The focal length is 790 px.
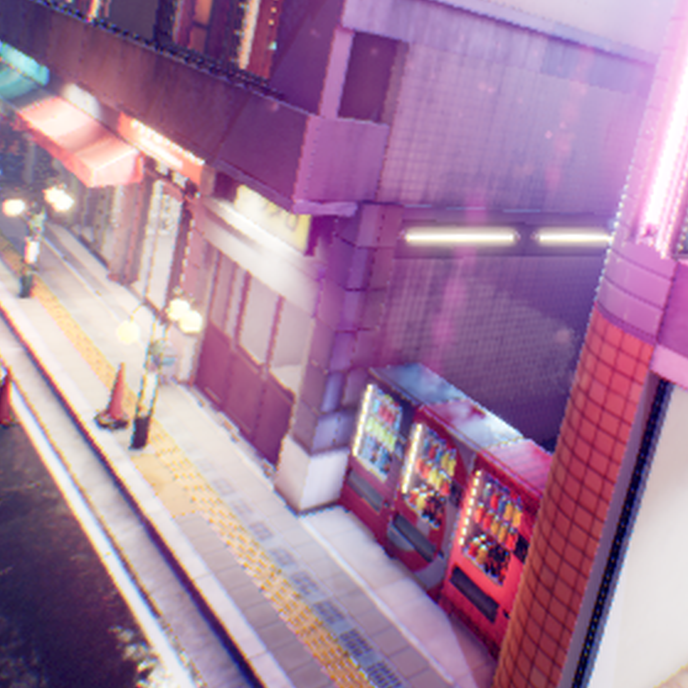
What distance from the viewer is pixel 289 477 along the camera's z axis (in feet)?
39.0

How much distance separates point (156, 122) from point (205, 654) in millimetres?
7615

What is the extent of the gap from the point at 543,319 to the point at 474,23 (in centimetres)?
546

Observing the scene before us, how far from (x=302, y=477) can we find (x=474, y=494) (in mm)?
2731

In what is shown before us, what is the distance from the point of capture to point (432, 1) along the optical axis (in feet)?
30.8

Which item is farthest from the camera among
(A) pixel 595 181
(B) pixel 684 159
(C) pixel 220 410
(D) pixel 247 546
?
(C) pixel 220 410

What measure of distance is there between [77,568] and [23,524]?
43.1 inches

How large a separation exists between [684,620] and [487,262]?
215 inches

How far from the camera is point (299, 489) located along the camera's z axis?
11686 millimetres

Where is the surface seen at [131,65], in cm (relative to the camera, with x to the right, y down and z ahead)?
(-345, -471, 1361)

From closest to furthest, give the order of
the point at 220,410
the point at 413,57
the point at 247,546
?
the point at 413,57
the point at 247,546
the point at 220,410

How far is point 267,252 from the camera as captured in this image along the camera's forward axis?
12.1 meters

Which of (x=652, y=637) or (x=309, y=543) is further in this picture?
(x=309, y=543)

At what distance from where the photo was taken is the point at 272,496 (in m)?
12.1

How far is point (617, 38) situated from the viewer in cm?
1147

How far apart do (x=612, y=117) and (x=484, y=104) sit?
299 cm

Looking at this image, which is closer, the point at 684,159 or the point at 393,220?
the point at 684,159

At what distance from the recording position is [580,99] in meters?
11.6

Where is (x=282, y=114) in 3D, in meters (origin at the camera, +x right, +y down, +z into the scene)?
(-0.74, -2.87, 9.85)

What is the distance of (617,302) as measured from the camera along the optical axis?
274 inches

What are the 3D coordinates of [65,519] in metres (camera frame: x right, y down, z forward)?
(-3.27, 2.01, 11.47)

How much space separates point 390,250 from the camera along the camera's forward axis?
1068 cm

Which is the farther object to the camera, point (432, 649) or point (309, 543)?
point (309, 543)
